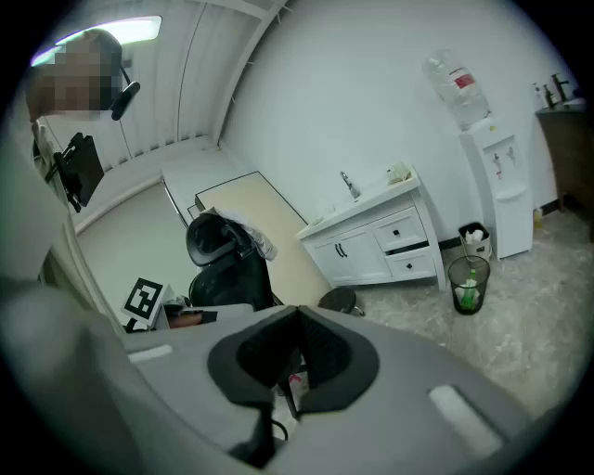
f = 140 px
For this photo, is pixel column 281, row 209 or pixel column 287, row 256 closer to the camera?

pixel column 287, row 256

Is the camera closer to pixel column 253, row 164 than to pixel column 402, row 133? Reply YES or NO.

NO

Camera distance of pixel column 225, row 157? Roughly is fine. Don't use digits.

two hundred four centimetres

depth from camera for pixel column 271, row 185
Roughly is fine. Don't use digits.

one hundred eighty-one centimetres

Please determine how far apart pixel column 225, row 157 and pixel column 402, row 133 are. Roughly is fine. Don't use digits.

two hundred forty-three centimetres

